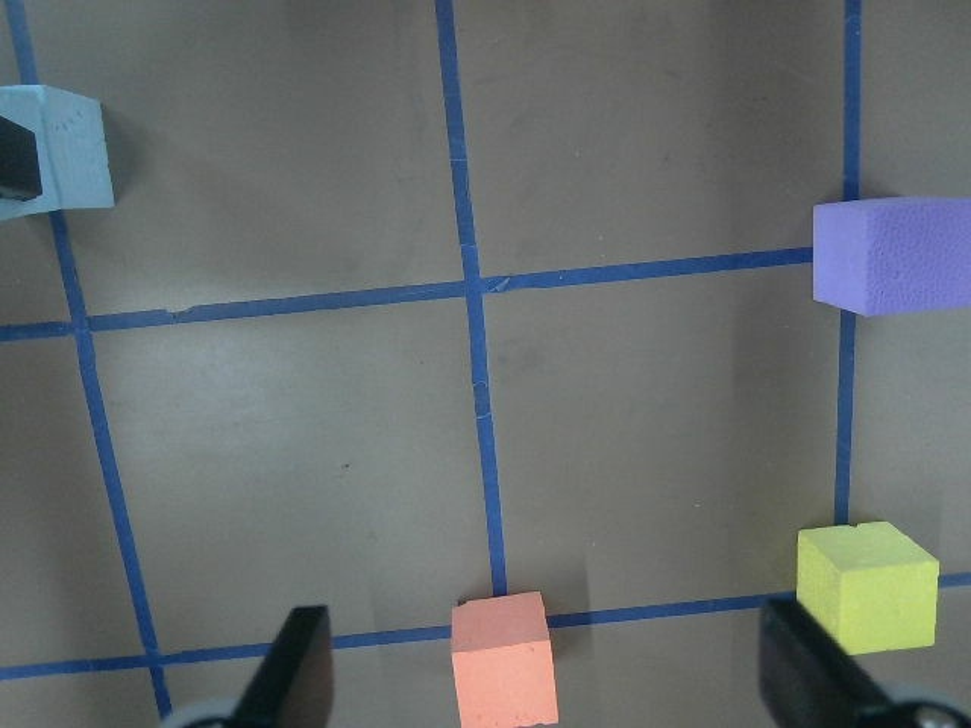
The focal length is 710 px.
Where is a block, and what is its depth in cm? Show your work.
Pixel: (868, 580)
Edge pixels: (796, 595), (937, 581)
Apparent span = √((937 - 796)² + (595 - 581)²) = 142 px
Physical span ≈ 8.7 cm
Distance from the camera = focal length · physical span / apparent span = 710 · 8.7 / 142 = 43.5 cm
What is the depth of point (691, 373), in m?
0.452
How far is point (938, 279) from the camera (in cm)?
37.8
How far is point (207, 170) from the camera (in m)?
0.416
